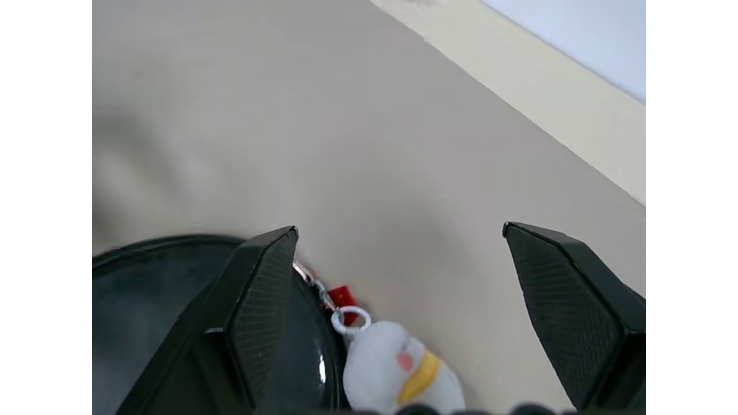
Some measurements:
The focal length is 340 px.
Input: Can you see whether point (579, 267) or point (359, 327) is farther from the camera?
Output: Point (359, 327)
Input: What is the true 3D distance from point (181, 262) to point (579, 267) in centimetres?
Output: 21.2 cm
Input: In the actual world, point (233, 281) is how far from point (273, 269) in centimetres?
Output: 1.4 cm
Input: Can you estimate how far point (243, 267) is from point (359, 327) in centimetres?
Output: 13.6 cm
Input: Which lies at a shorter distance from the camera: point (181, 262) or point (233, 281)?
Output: Point (233, 281)
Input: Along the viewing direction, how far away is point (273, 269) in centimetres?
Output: 8.2 cm
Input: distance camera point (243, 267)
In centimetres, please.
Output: 7.3 cm
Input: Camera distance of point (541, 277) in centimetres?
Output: 8.5 cm
